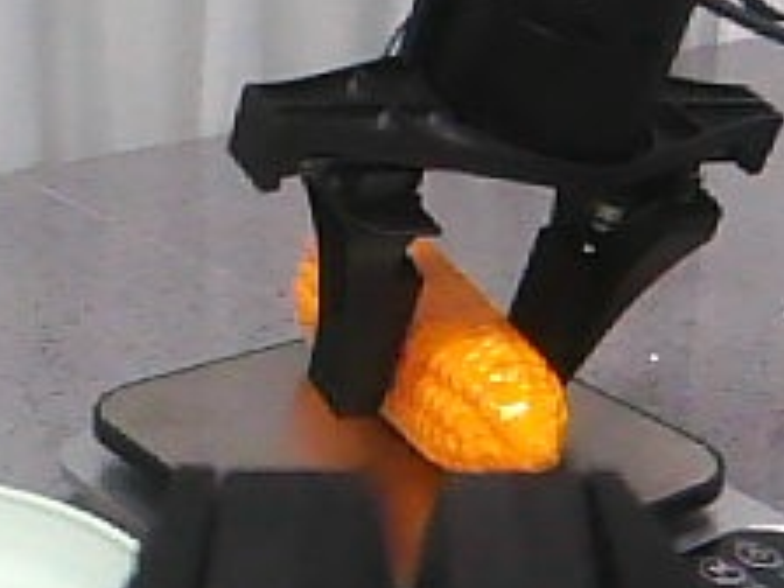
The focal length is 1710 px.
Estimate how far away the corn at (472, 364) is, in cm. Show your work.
Actual size ≈ 4.1 cm
Opposite edges: (403, 434), (512, 325)
Size in pixels = √((512 − 403)² + (434 − 325)²) = 154 px
Depth = focal length × actual size ÷ size in pixels = 1710 × 4.1 ÷ 154 = 45.5 cm
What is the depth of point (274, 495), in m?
0.109
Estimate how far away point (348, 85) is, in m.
0.407
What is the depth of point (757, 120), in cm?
45.0
